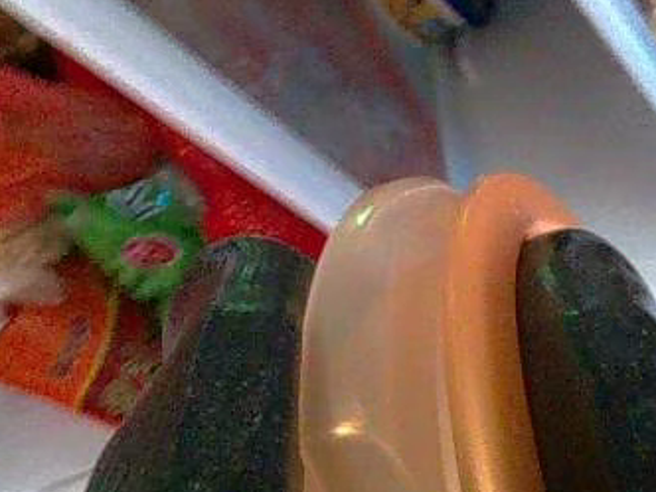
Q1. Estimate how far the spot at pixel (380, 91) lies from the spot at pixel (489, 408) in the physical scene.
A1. 39.8 cm

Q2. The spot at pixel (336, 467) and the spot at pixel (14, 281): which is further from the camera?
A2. The spot at pixel (14, 281)

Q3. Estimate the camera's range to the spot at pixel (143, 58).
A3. 28.7 cm

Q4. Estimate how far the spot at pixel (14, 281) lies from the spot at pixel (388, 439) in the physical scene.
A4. 35.0 cm

